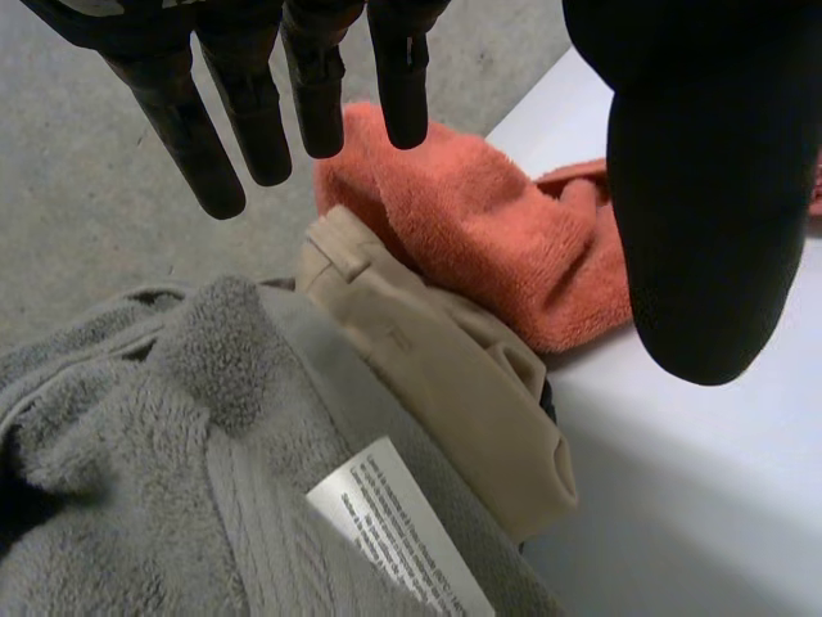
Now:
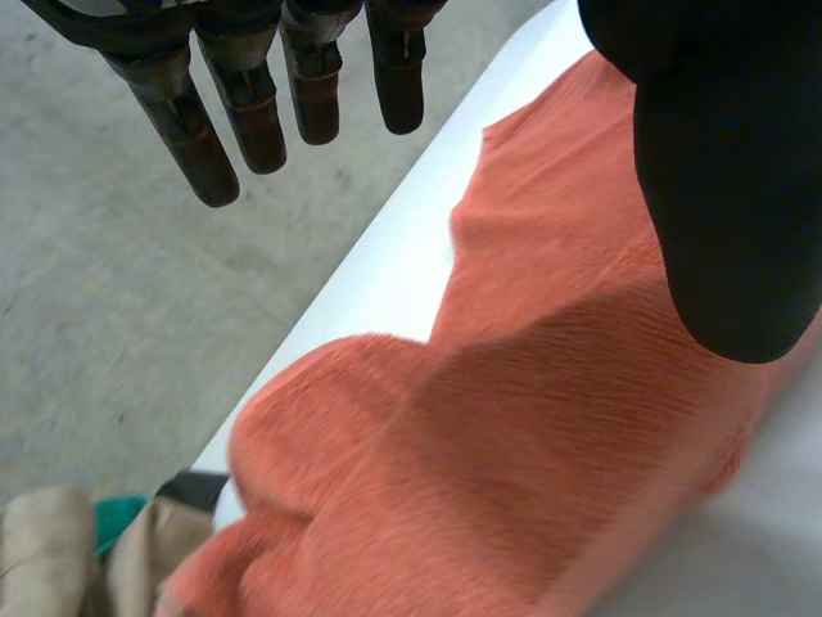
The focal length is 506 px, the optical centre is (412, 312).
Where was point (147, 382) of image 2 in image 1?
[264, 243]
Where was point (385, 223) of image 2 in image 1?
[531, 111]
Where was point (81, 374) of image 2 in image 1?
[202, 222]
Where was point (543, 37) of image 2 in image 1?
out of view
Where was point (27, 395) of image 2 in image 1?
[149, 233]
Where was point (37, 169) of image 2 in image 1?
out of view
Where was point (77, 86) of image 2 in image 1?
out of view
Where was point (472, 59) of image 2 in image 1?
out of view
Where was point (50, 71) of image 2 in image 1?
out of view
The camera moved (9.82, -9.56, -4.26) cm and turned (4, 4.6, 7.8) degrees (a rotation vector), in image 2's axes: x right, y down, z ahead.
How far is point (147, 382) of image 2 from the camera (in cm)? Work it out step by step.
Match in image 1: (264, 243)
Lens distortion: small
Without the rotation = (264, 243) rotated by (-4, -4.6, -7.8) degrees = (214, 301)
Shift in y = 301 − 382 = -81 px
Pixels from centre = 301 − 312 = -11 px
Depth = (focal length × move down − pixels from centre × move ahead) / shift = (506 × (-9.56) − (-11) × (-4.26)) / (-81) = (-4837.36 − 46.86) / (-81) = -4884.22 / (-81) = 60.3 cm
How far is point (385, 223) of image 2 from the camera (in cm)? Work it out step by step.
Match in image 1: (531, 111)
Lens distortion: small
Without the rotation = (531, 111) rotated by (-4, -4.6, -7.8) degrees = (462, 142)
Shift in y = 142 − 223 = -81 px
Pixels from centre = 142 − 312 = -170 px
Depth = (focal length × move down − pixels from centre × move ahead) / shift = (506 × (-9.56) − (-170) × (-4.26)) / (-81) = (-4837.36 − 724.2) / (-81) = -5561.56 / (-81) = 68.7 cm
